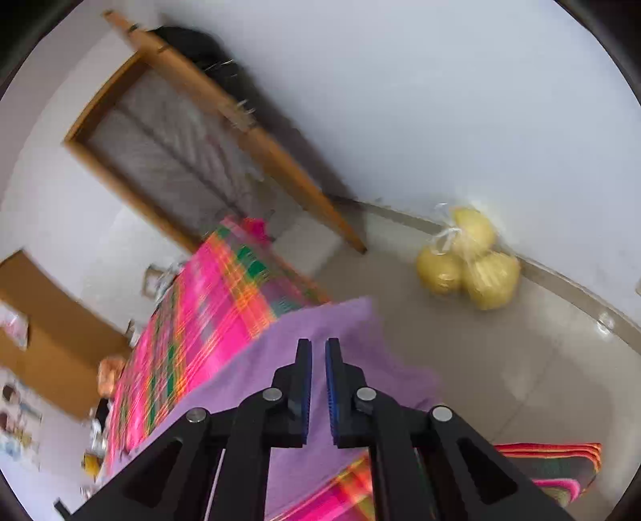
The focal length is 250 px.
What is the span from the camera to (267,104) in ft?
3.61

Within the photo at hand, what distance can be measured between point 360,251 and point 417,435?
1.24 metres

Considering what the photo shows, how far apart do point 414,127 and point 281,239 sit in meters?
1.61

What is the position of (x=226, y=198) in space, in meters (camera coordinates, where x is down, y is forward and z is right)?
(-0.667, 1.819, -0.747)

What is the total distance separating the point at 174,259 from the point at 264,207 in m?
0.86

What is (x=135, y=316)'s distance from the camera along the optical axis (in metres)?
1.59

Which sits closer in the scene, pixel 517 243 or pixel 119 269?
pixel 517 243

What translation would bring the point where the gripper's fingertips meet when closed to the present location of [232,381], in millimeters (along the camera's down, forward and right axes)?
(42, 43, -68)

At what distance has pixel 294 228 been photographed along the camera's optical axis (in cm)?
201.7

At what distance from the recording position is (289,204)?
2.07 metres

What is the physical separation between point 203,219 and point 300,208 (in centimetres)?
84.9

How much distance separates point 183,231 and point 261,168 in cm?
80.6

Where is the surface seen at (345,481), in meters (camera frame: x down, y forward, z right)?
(0.095, 0.087, 0.013)

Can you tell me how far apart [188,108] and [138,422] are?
6.694 feet

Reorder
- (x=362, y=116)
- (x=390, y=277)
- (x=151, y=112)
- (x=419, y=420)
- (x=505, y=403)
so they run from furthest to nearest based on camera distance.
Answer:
(x=151, y=112) → (x=390, y=277) → (x=362, y=116) → (x=505, y=403) → (x=419, y=420)

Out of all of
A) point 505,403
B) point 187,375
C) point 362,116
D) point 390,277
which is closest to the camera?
point 187,375

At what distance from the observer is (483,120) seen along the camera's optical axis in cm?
37.0

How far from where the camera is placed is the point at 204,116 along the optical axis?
4.773 feet

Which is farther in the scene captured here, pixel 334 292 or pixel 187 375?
pixel 334 292

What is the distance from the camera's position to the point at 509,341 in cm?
57.4

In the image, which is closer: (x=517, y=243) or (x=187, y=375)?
(x=187, y=375)

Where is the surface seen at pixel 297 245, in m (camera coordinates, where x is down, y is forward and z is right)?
(-0.257, 1.797, -0.150)

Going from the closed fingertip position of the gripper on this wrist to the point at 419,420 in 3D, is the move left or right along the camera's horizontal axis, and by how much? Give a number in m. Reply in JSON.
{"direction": "right", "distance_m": 0.032}

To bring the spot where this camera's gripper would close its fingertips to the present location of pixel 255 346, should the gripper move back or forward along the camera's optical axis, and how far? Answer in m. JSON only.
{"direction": "forward", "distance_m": 0.044}

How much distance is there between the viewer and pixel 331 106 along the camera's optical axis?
0.77 metres

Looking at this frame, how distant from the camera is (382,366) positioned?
11.9 cm

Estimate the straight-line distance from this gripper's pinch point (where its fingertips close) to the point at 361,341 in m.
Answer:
0.02
